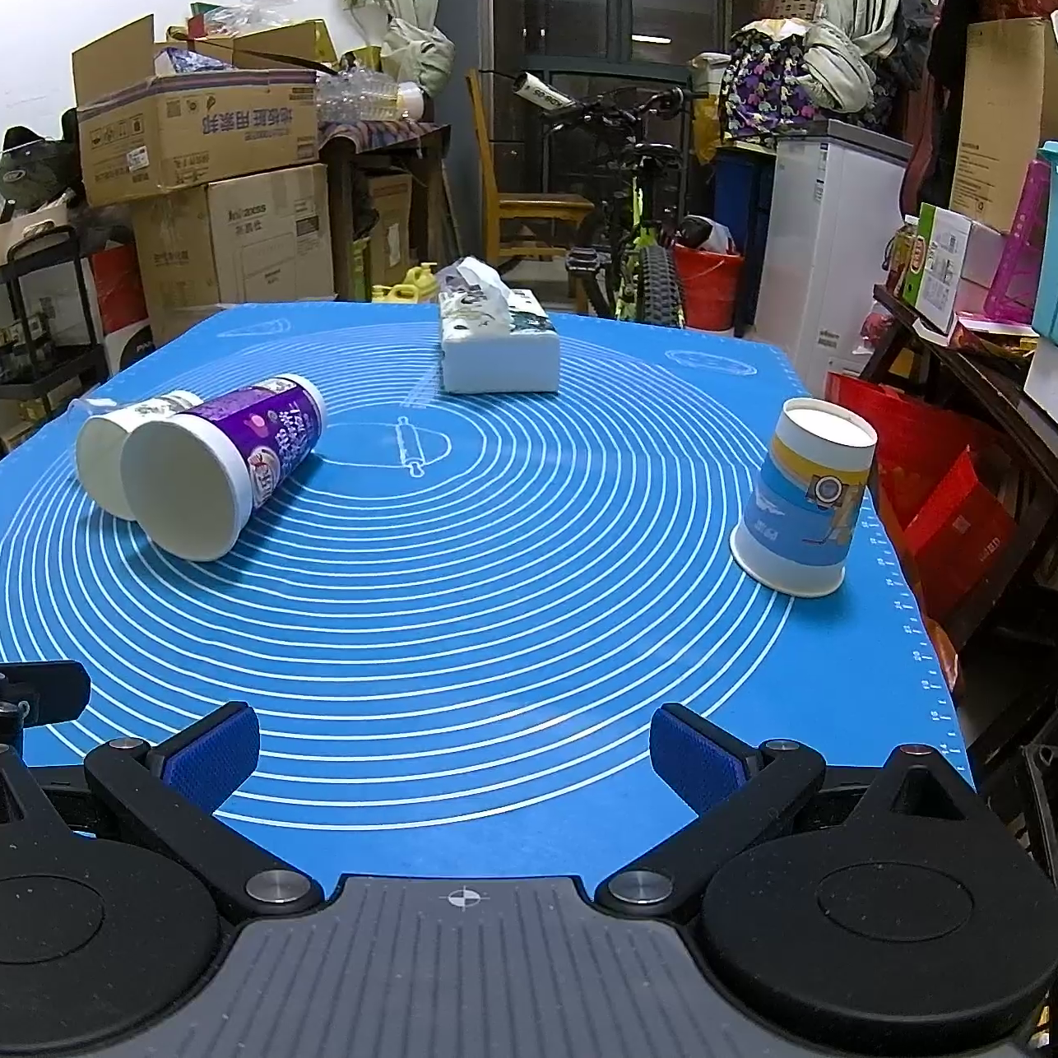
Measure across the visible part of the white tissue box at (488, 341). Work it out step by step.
True size: about 8.8 cm
Edge pixels: (442, 341), (559, 341)
Apparent size = 559 - 442 = 117 px
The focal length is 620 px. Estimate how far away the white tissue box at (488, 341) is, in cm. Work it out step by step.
Depth = focal length * true size / apparent size = 620 * 8.8 / 117 = 46.6 cm
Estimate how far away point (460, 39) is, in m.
1.64
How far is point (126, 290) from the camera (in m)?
1.08
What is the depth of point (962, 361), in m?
0.65
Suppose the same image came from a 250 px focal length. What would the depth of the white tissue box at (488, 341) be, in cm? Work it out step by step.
Depth = focal length * true size / apparent size = 250 * 8.8 / 117 = 18.8 cm
